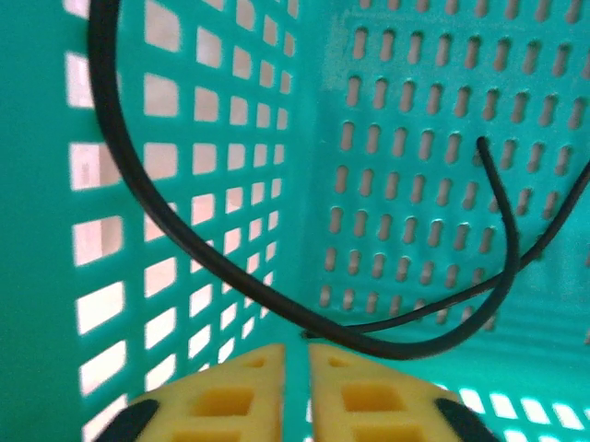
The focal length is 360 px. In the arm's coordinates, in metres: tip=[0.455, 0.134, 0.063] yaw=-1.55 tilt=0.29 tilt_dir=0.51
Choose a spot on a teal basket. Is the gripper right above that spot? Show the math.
Teal basket: pixel (414, 138)
Spot straight below the gripper: (318, 270)
Error right in the picture ≈ 0.039 m
Error up in the picture ≈ 0.058 m
Picture right, in the arm's axes = (cos(yaw), sin(yaw)) = (cos(-1.55), sin(-1.55)) = (0.021, -1.000)
Picture up, in the arm's axes = (-sin(yaw), cos(yaw)) = (1.000, 0.021)
Move = error right × picture right + error up × picture up = 0.039 × (0.021, -1.000) + 0.058 × (1.000, 0.021) = (0.059, -0.038) m
New position = tip + move = (0.455, 0.134) + (0.059, -0.038) = (0.514, 0.096) m
Distance to move = √(0.059² + (-0.038)²) = 0.070 m
Lined up (within 0.02 m)? 0.070 ≥ 0.02, so no
